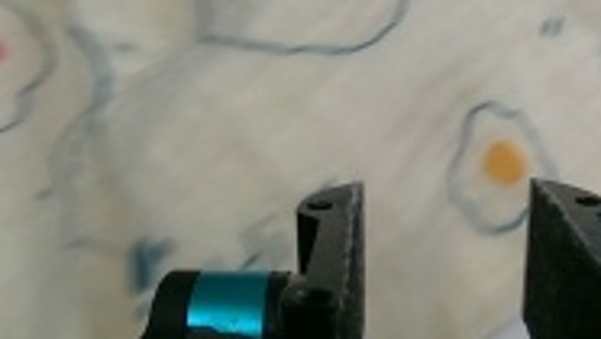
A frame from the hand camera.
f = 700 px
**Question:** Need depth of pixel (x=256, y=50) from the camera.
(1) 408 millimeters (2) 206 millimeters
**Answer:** 2

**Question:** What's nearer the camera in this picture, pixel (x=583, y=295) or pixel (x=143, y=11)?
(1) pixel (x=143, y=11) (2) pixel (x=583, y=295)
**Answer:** 2

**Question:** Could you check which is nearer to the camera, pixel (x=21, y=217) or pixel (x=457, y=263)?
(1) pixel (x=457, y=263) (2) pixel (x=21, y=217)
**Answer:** 1

